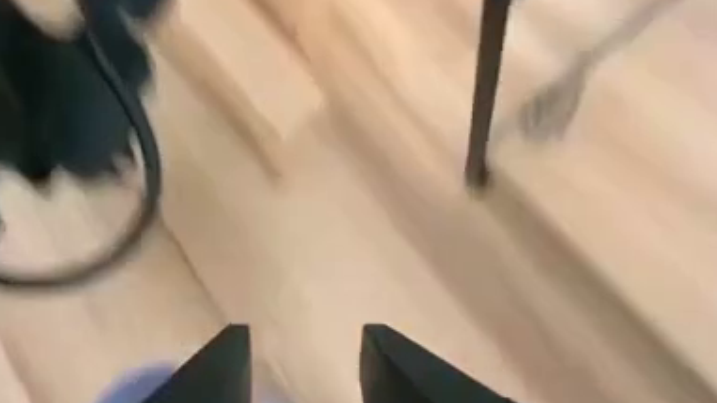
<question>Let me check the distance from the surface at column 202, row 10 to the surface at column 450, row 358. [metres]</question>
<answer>About 0.296 m.</answer>
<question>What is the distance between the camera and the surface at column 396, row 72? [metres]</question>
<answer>About 0.402 m.</answer>
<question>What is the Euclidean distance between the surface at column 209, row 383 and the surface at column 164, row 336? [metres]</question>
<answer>About 0.299 m.</answer>
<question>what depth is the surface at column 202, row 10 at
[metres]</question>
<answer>About 0.440 m.</answer>
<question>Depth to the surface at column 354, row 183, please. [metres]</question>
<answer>About 0.377 m.</answer>
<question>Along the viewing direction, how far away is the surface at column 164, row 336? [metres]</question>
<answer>About 0.353 m.</answer>
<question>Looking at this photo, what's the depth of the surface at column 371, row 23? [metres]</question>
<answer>About 0.417 m.</answer>
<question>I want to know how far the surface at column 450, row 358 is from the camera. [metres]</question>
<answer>About 0.334 m.</answer>
